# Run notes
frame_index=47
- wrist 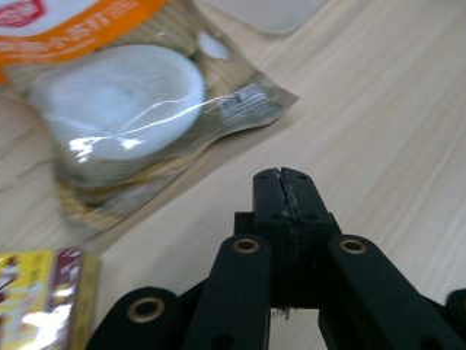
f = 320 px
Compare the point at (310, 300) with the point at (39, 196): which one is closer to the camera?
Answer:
point at (310, 300)
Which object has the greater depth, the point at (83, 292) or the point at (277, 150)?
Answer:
point at (277, 150)
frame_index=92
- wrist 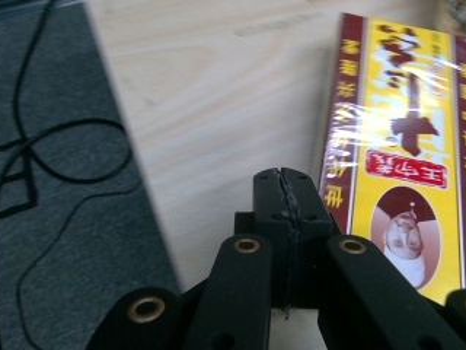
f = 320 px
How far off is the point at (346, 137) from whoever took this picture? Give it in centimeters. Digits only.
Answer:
12.0
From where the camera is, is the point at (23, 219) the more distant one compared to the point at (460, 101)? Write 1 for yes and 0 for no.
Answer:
1
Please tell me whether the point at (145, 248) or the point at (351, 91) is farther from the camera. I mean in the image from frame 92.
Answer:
point at (145, 248)
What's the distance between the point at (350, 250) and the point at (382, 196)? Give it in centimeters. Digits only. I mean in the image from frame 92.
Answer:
5.1
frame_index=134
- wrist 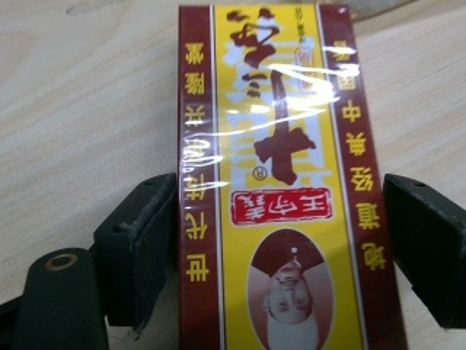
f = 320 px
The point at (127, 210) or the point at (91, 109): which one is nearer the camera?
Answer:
point at (127, 210)
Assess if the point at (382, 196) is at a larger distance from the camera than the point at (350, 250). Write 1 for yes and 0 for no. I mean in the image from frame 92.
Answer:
1
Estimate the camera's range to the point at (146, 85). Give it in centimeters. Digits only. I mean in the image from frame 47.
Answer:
18.9
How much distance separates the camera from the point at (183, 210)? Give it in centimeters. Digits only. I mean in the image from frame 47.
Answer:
18.3
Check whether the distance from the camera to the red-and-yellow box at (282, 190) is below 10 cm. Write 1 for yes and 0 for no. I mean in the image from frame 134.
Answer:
1
